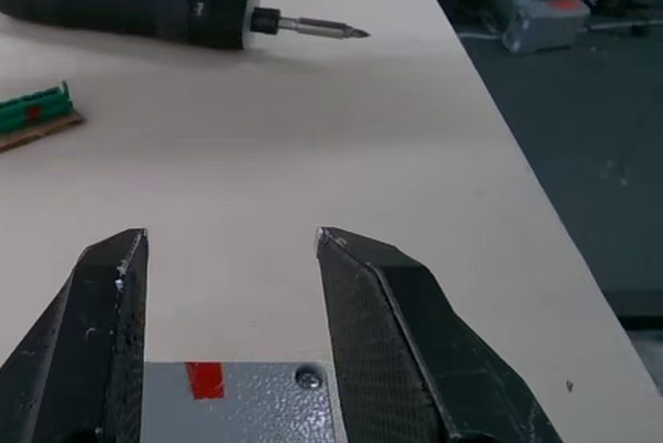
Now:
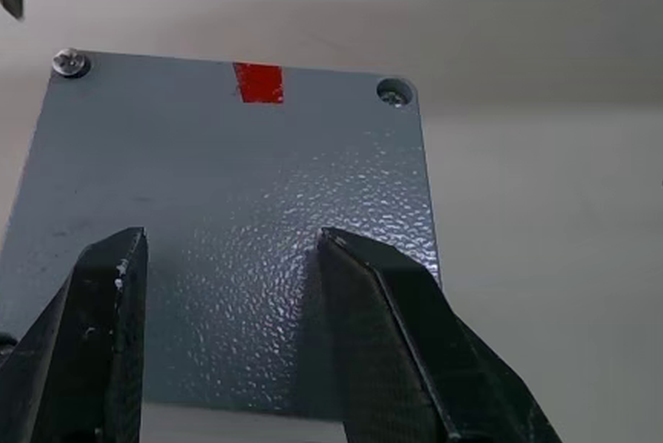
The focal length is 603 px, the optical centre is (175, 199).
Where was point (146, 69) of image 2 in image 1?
hidden
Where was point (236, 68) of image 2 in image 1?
[187, 367]
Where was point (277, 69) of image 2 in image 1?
[219, 365]
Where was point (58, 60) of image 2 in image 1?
hidden
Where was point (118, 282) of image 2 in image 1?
on the gripper
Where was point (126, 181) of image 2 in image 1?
out of view
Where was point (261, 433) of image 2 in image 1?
out of view
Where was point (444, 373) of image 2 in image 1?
on the gripper
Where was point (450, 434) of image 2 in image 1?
on the gripper
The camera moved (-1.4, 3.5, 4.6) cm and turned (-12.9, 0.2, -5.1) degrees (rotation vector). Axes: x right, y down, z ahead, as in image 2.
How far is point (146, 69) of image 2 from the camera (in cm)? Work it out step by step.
Same point in image 1: hidden, so can't triangulate
Depth ≈ 12.5 cm
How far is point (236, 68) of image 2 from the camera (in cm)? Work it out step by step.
Same point in image 1: (187, 367)
Lens distortion: small
Corrected for the turn = (187, 367) rotated by (12.9, -0.2, 5.1) degrees = (176, 228)
Parallax in y = 228 − 68 = 160 px
Pixels from centre = 228 − 199 = 29 px
Depth = (focal length × move down − pixels from centre × move ahead) / parallax = (603 × 3.5 − 29 × 4.6) / 160 = (2110.5 − 133.4) / 160 = 1977.1 / 160 = 12.4 cm
